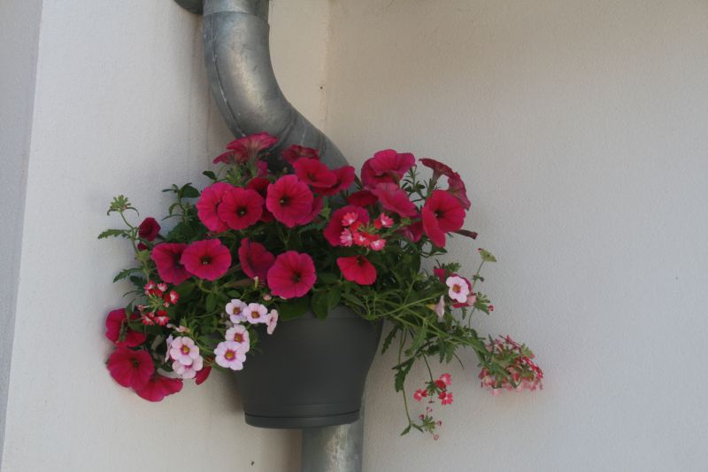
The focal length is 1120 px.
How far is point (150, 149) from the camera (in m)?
1.66
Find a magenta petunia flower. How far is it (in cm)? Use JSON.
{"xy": [246, 148], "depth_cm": 160.8}
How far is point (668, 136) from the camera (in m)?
1.62
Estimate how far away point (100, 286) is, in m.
1.55
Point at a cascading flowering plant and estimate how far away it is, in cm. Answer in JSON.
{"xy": [304, 267], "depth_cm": 150.6}
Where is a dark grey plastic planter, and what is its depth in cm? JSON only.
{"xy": [309, 372], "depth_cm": 158.2}
